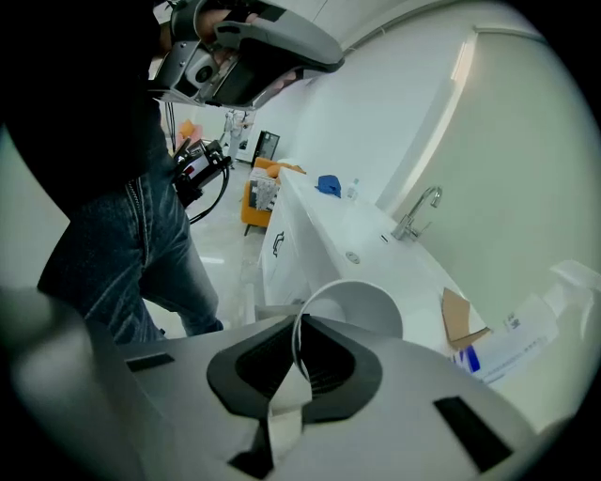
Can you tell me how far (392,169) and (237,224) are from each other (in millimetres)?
1444

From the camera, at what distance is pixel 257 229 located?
1.480 metres

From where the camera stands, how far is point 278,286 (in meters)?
0.583

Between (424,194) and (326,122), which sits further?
(326,122)

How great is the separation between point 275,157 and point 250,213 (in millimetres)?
3147

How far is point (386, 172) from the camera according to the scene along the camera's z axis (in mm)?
661

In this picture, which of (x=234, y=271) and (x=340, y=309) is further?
(x=234, y=271)

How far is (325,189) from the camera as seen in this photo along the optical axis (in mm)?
691

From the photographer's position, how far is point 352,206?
2.322 feet

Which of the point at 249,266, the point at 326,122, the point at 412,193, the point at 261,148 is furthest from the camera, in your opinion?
the point at 261,148

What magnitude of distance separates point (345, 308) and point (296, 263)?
0.319 meters

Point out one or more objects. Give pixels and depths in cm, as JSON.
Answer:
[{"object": "cup", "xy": [358, 309], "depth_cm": 12.0}]

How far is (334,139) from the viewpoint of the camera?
3.879 ft

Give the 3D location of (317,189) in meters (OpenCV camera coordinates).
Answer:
(0.084, -0.294, 0.698)

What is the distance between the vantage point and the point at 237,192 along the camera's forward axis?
198.4cm

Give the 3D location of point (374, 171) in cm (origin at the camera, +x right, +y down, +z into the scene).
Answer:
(44.4, -45.4, 74.1)

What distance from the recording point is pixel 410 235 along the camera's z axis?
481mm

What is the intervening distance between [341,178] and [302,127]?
214.9cm
